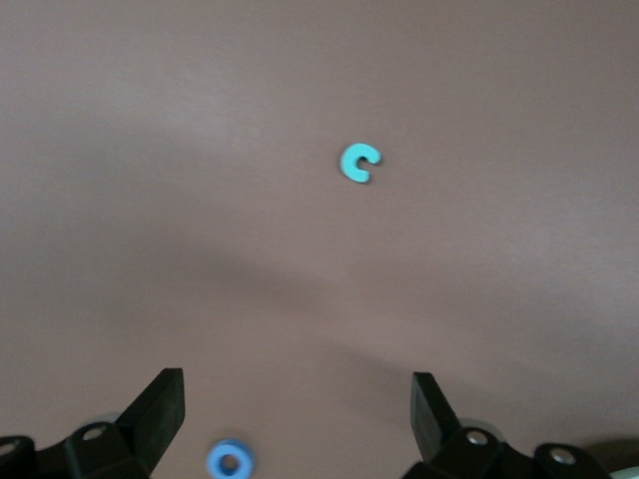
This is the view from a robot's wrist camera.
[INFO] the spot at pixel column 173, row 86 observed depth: 27.2 cm.
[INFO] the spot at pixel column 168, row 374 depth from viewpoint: 14.5 cm.
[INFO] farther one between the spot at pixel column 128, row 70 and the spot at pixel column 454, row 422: The spot at pixel column 128, row 70.
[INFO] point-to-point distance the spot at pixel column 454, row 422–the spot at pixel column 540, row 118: 21.5 cm.
